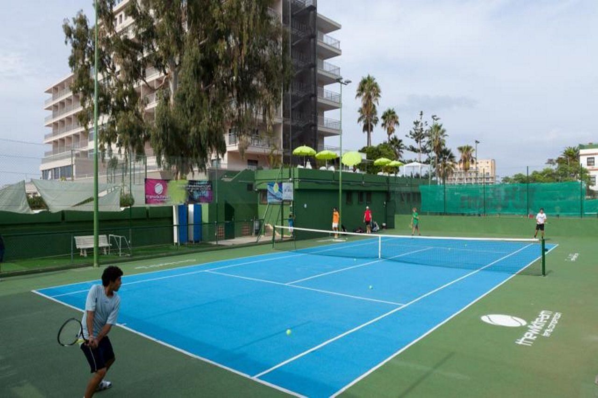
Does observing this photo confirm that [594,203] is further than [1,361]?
Yes

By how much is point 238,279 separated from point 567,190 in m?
23.9

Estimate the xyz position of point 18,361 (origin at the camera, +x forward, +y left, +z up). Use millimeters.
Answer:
(6547, 4385, -2546)

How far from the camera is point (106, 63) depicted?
26438 millimetres

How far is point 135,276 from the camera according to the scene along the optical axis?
13773 millimetres

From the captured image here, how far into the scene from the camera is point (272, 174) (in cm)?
2767

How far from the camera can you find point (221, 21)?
2434 centimetres

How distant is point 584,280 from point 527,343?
7.11 m

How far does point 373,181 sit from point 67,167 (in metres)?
21.8

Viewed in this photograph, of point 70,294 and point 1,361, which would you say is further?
point 70,294

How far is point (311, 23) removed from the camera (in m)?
48.3

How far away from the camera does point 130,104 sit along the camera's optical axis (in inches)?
1025

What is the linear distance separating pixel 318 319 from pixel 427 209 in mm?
26367

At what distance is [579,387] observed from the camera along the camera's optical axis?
543 centimetres

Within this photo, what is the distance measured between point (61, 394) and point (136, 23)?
25249mm

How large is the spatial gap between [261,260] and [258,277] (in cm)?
392

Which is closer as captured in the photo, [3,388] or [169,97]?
[3,388]

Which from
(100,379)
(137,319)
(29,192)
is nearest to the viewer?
(100,379)

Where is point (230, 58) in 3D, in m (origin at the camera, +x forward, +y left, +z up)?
(25.25, 4.16, 8.49)

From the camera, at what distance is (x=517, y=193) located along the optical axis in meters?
28.6

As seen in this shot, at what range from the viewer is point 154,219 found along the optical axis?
22.0 metres

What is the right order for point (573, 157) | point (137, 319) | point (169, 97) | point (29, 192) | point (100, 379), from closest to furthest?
1. point (100, 379)
2. point (137, 319)
3. point (29, 192)
4. point (169, 97)
5. point (573, 157)

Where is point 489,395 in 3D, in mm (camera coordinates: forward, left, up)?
(5227, -2385, -2458)
